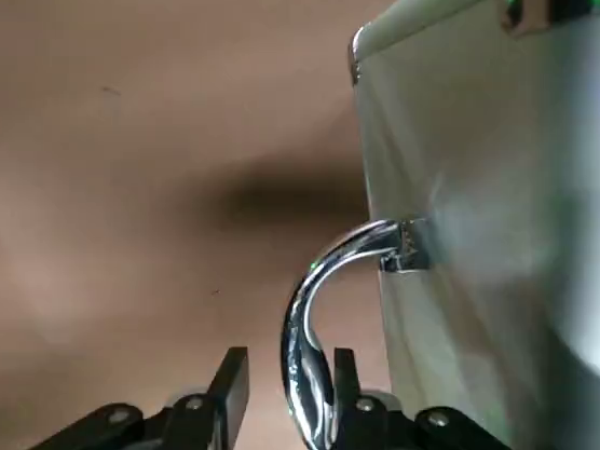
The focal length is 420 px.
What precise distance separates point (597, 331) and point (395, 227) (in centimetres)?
7.7

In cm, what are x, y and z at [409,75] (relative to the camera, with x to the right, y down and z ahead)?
(4.0, -5.4, 15.1)

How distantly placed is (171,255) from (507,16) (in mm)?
359

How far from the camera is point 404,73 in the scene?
15.5cm

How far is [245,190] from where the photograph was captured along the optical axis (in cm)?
36.8

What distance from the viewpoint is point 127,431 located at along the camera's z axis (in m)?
0.101

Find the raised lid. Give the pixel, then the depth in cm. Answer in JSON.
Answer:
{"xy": [505, 185], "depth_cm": 10.5}

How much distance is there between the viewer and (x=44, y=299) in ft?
1.467

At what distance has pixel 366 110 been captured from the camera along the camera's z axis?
7.90 inches

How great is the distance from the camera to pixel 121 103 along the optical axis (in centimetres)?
36.7

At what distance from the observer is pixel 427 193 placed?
0.490 feet

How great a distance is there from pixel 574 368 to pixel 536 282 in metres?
0.021

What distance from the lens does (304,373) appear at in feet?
0.471

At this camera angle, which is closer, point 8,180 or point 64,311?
point 8,180

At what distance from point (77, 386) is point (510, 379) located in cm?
49.8

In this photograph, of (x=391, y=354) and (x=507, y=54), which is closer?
(x=507, y=54)

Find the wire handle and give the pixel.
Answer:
(298, 331)

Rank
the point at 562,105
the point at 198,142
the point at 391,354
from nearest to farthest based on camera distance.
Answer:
the point at 562,105, the point at 391,354, the point at 198,142

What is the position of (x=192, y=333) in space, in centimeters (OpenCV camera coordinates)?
(-10.8, 11.0, 42.4)
